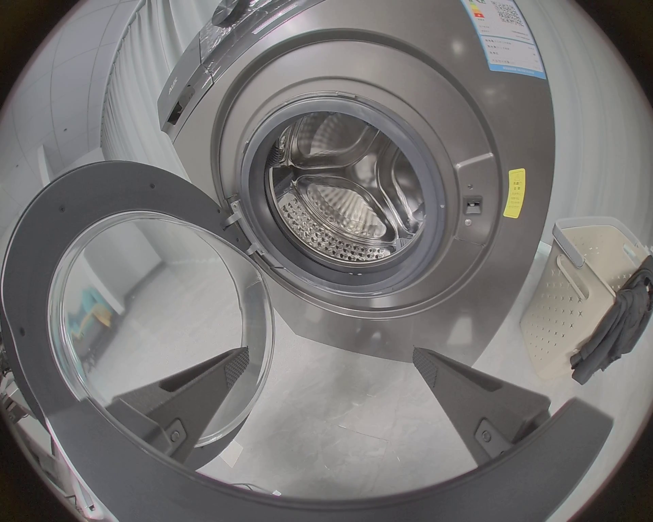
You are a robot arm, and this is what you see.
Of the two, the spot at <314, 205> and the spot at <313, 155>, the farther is the spot at <314, 205>.
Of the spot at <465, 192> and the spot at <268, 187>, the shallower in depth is the spot at <465, 192>.
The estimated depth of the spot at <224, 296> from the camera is 108.5cm.
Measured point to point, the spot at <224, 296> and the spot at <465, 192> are 129.6cm apart.
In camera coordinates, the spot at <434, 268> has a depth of 21.4cm.
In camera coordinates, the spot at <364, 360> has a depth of 50.4cm.
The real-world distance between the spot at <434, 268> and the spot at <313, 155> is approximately 46.0cm.
